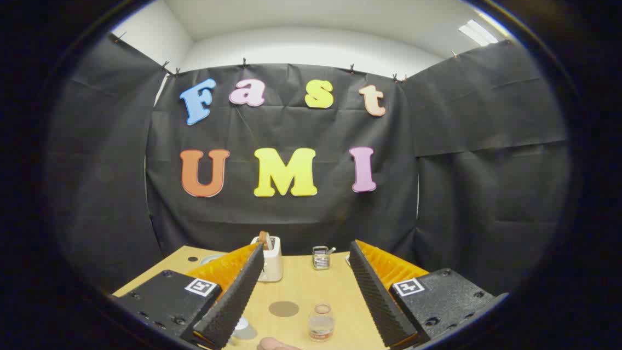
the point at [384, 109] depth value ... 1125 millimeters
the white holder located at [272, 260] vs the point at [255, 137] nearer camera ... the white holder located at [272, 260]
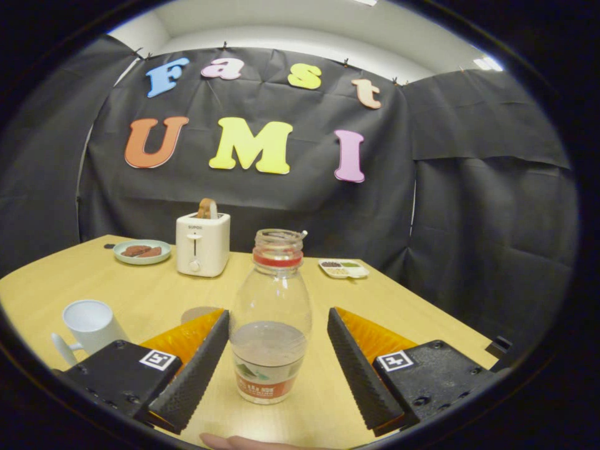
the pale wood-grain table located at [137, 294] depth value ... 309 millimeters
the cream toaster located at [203, 244] vs the uncapped juice bottle located at [272, 319] nearer camera ... the uncapped juice bottle
